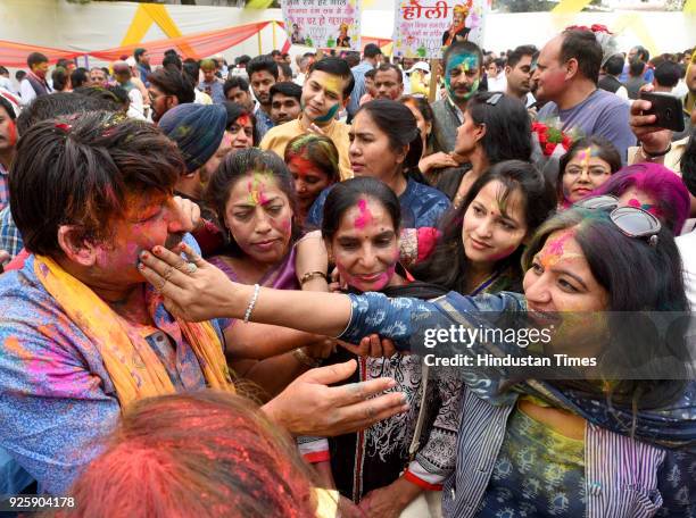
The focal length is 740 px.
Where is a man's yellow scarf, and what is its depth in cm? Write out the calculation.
Position in the image: (125, 344)
Opposite edges: (34, 269), (232, 390)
Size in the image = √((232 - 34)² + (390 - 269)²) = 232 px
Physical size ≈ 34.2 cm
Distance from the camera = focal length × physical size / size in the image = 740 × 34.2 / 232 = 109.1 cm
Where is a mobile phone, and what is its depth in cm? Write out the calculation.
Position in the image: (664, 110)
Opposite edges: (640, 92), (682, 128)
Size in the image = √((682 - 640)² + (128 - 92)²) = 55 px
Physical size ≈ 13.3 cm
Distance from the camera = focal length × physical size / size in the image = 740 × 13.3 / 55 = 178.9 cm
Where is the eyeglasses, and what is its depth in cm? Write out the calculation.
Position in the image: (626, 217)
Opposite edges: (581, 200), (657, 233)
Size in the image = √((657 - 581)² + (233 - 200)²) = 83 px
Physical size ≈ 13.0 cm
Distance from the camera = focal length × physical size / size in the image = 740 × 13.0 / 83 = 115.9 cm
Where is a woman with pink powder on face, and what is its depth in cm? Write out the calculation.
Position in the image: (261, 261)
Opposite edges: (247, 150), (276, 391)
Size in the image = √((276 - 247)² + (391 - 150)²) = 243 px
Physical size ≈ 49.8 cm
Distance from the camera = focal length × physical size / size in the image = 740 × 49.8 / 243 = 151.7 cm
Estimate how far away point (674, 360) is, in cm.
115.5
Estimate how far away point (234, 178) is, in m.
1.54
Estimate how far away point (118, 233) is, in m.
1.10
